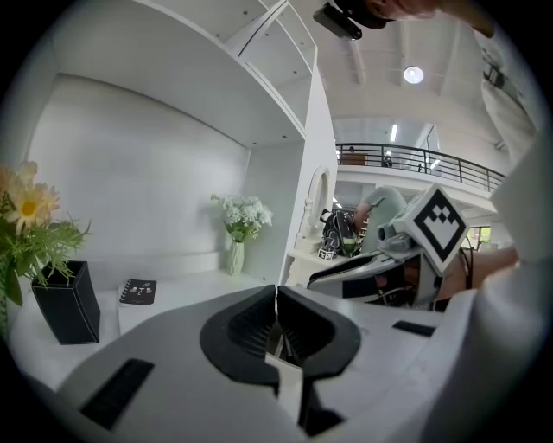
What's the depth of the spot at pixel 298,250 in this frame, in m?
approximately 1.058 m
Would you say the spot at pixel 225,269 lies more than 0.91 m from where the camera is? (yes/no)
no
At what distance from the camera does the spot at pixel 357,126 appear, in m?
approximately 3.520 m
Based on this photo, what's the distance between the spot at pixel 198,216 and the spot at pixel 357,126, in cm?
approximately 549.7 cm
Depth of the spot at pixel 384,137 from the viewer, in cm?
approximately 320.4 cm
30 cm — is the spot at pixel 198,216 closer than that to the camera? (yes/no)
no
